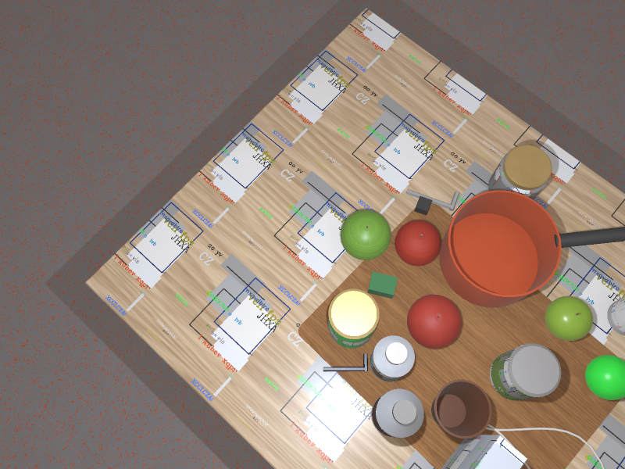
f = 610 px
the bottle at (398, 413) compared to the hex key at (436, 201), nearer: the bottle
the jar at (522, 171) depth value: 96.2 cm
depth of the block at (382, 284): 98.3 cm
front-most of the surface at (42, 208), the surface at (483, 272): the surface at (483, 272)
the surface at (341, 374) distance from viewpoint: 96.9 cm
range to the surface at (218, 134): 180.9 cm
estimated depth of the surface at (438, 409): 94.5 cm
